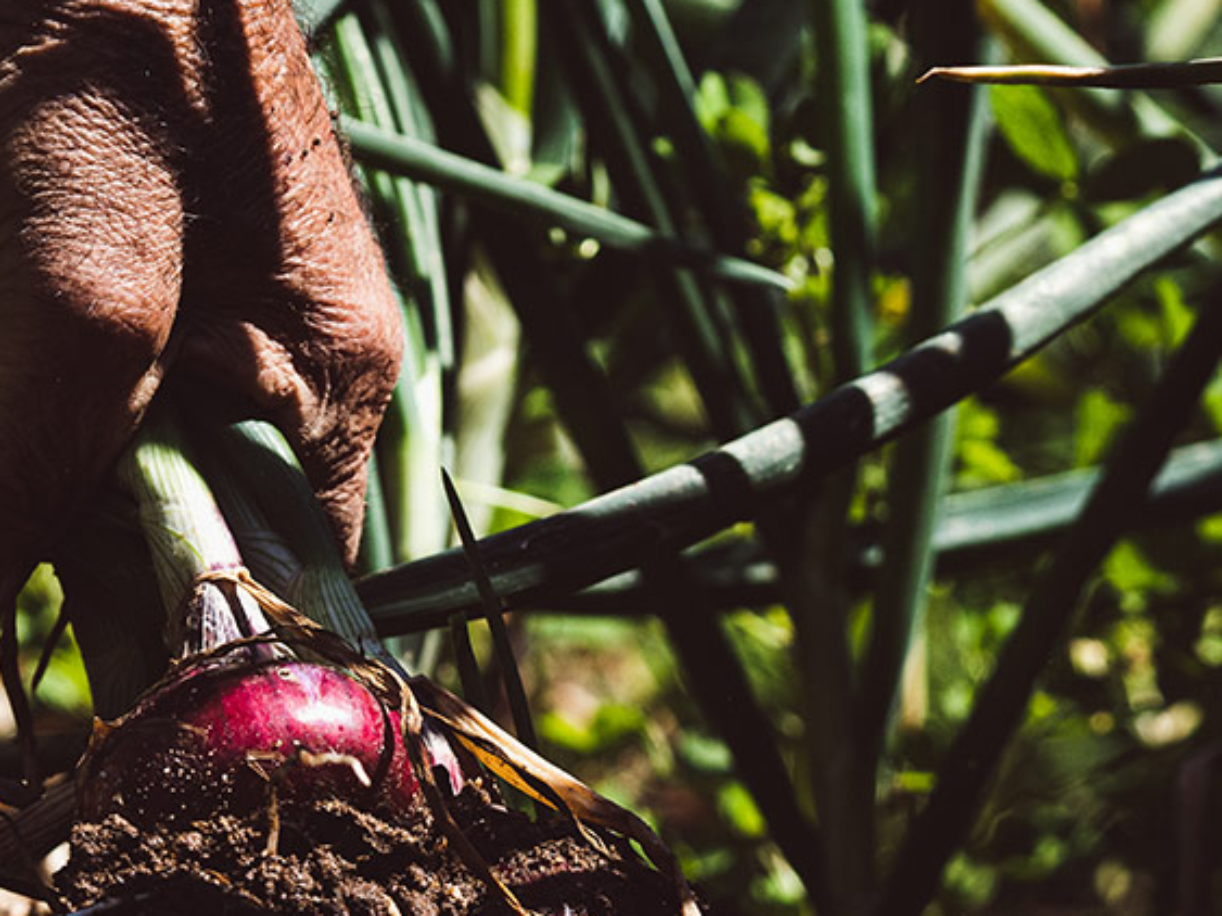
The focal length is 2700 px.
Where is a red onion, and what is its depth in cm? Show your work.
Pixel: (252, 743)
Edges: (92, 754), (404, 734)
Size in pixels = sqrt((404 - 92)^2 + (754 - 734)^2) = 313 px
Physical size ≈ 6.0 cm
Depth = focal length * physical size / size in pixels = 2700 * 6.0 / 313 = 51.8 cm
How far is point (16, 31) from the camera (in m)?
0.543
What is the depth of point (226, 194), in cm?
56.3
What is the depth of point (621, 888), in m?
0.537
